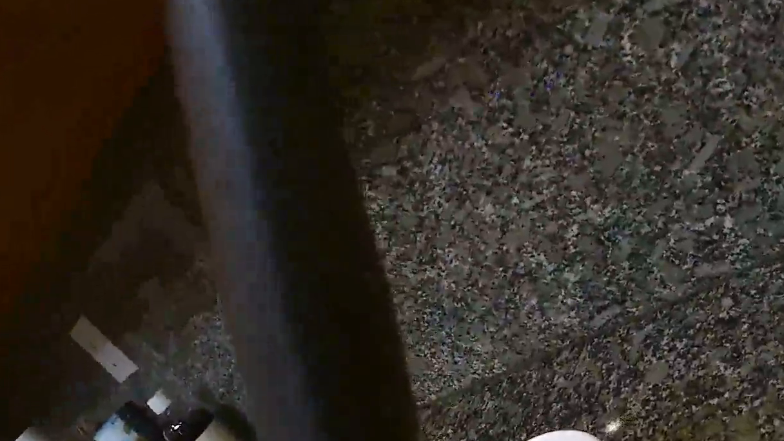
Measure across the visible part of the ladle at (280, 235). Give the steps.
Physical span ≈ 2.1 cm
Opposite edges: (212, 253), (367, 214)
Apparent span = √((367 - 212)² + (253 - 214)²) = 160 px
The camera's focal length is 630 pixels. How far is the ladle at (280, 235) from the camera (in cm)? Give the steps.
Distance from the camera = focal length × physical span / apparent span = 630 × 2.1 / 160 = 8.3 cm
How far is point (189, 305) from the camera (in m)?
0.777
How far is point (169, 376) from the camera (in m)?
0.888
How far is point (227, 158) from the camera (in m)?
0.076
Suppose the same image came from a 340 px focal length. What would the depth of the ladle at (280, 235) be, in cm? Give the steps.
Distance from the camera = focal length × physical span / apparent span = 340 × 2.1 / 160 = 4.5 cm
